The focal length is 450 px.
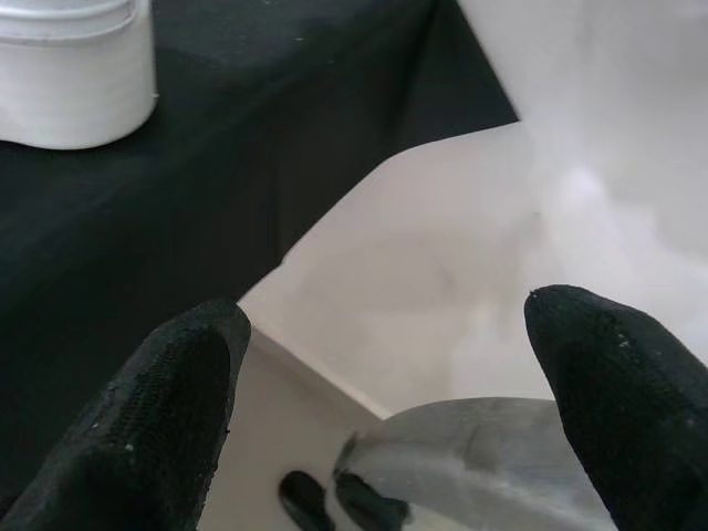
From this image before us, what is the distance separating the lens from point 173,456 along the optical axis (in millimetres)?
67

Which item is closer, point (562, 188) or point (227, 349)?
point (227, 349)

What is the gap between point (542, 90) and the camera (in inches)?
14.16

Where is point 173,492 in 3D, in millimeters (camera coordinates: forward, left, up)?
(66, 27, -33)

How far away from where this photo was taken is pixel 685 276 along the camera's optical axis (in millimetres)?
404

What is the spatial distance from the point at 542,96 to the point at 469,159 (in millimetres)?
89

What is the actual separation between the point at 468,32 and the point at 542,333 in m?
0.332

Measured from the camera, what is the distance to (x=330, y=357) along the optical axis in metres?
0.884

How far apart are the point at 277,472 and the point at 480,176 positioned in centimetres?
64.6

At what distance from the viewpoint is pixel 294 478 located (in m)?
0.811

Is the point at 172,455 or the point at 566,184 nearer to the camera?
the point at 172,455

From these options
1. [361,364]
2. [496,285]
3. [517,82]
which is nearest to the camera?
[517,82]

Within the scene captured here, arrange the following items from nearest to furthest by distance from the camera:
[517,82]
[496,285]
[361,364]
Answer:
1. [517,82]
2. [496,285]
3. [361,364]

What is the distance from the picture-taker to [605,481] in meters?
0.075

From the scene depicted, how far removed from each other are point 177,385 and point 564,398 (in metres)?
0.070

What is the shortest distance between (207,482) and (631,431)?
0.070 m

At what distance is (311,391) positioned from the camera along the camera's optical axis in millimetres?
854

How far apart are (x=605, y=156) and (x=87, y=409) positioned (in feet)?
1.317

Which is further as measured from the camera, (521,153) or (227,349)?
(521,153)

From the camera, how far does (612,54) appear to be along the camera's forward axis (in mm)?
321

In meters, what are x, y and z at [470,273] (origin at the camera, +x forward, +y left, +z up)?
(0.534, -0.129, -0.010)

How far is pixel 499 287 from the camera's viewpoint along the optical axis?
52.5cm

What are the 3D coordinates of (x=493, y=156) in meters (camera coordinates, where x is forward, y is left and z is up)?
(0.418, -0.122, 0.100)
